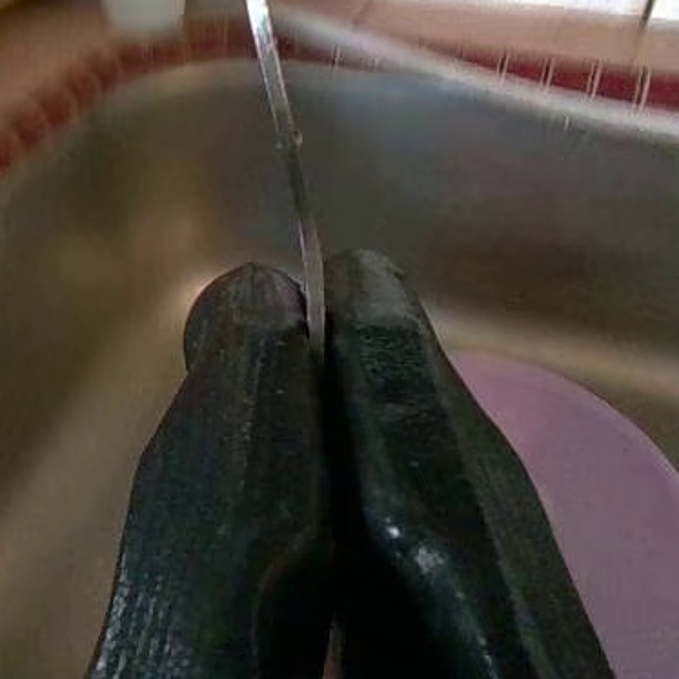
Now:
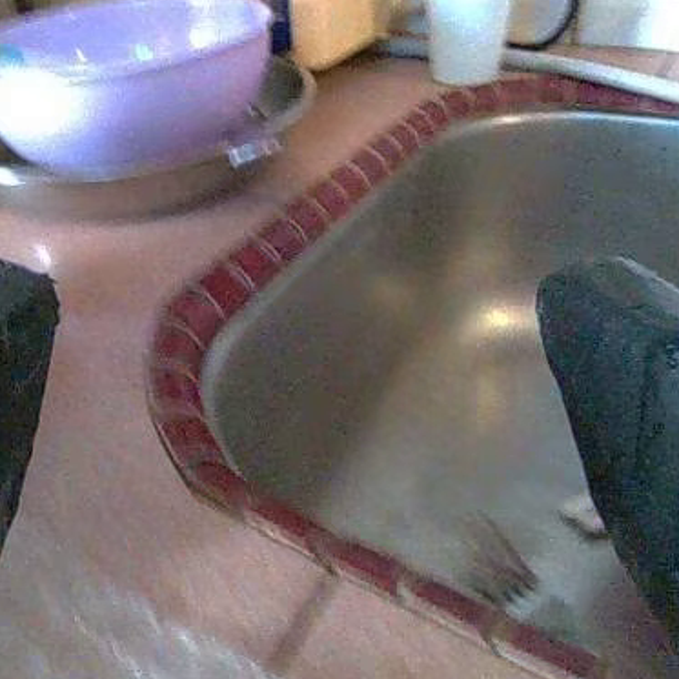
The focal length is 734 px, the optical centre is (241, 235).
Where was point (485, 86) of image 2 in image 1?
[164, 31]
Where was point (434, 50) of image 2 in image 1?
out of view
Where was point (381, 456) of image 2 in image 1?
[51, 483]
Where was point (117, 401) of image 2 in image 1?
out of view
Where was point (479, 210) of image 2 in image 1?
[164, 181]
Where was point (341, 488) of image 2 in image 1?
[2, 529]
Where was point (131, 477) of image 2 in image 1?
out of view
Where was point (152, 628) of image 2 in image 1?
out of view
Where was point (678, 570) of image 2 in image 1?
on the gripper
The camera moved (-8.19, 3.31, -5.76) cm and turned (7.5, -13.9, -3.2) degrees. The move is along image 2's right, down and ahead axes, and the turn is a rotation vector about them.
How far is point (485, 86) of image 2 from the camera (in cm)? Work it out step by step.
In image 1: (164, 31)
Lens distortion: small
Without the rotation = (164, 31) rotated by (-7.5, 13.9, 3.2) degrees = (351, 132)
Shift in x = 351 - 485 = -134 px
Pixels from centre = 351 - 241 = 110 px
Depth = (focal length * move right - pixels from centre * move ahead) / shift = (734 * (-8.19) - 110 * (-5.76)) / (-134) = (-6011.46 - (-633.6)) / (-134) = -5377.86 / (-134) = 40.1 cm
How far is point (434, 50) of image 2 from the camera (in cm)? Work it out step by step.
In image 1: out of view, so can't triangulate
Estimated depth ≈ 40.7 cm
